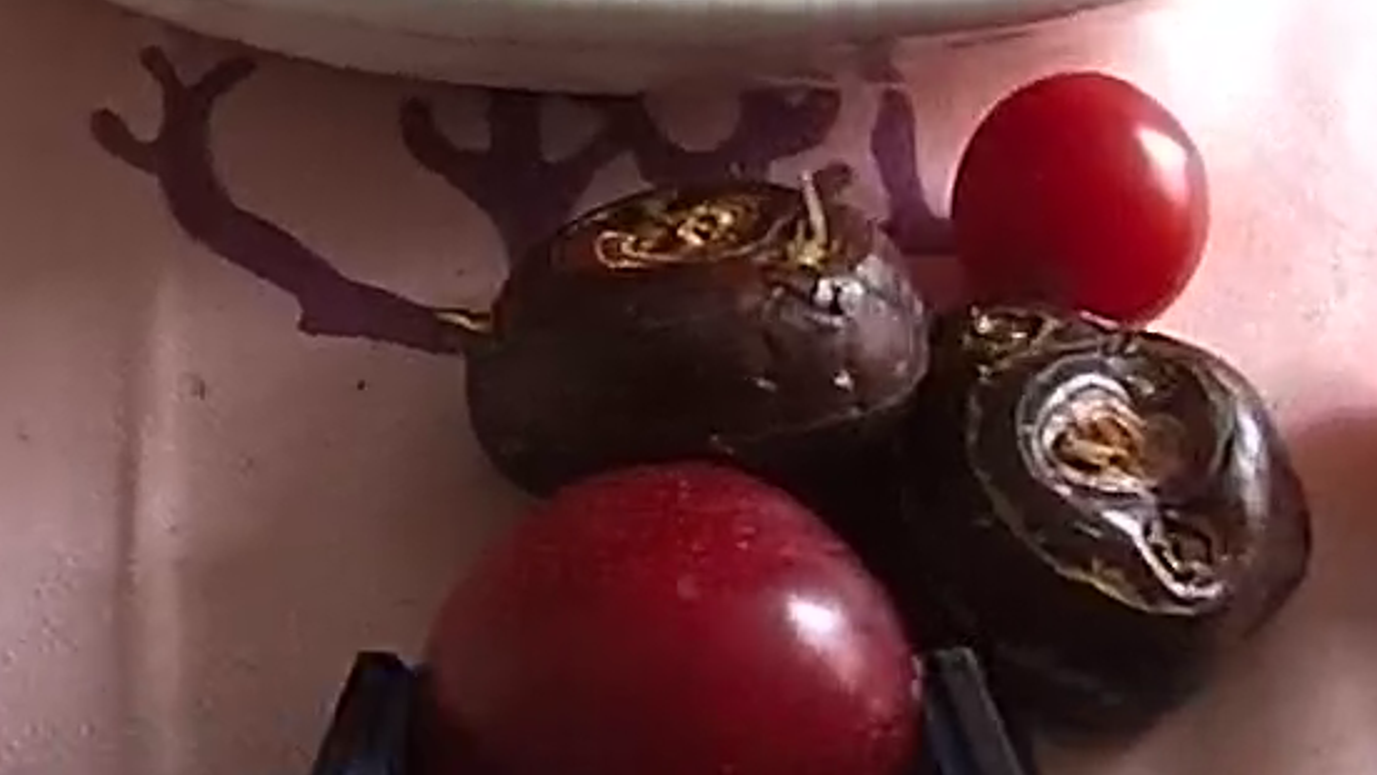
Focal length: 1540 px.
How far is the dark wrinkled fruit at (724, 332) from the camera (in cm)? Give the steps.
Actual size ≈ 4.0 cm
Endpoints: (473, 345), (925, 322)
Apparent size = √((925 − 473)² + (345 − 322)²) = 453 px
Distance = focal length × actual size ÷ apparent size = 1540 × 4.0 ÷ 453 = 13.6 cm
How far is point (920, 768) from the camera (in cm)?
11.0
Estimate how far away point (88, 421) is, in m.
0.149
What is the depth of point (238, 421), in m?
0.150
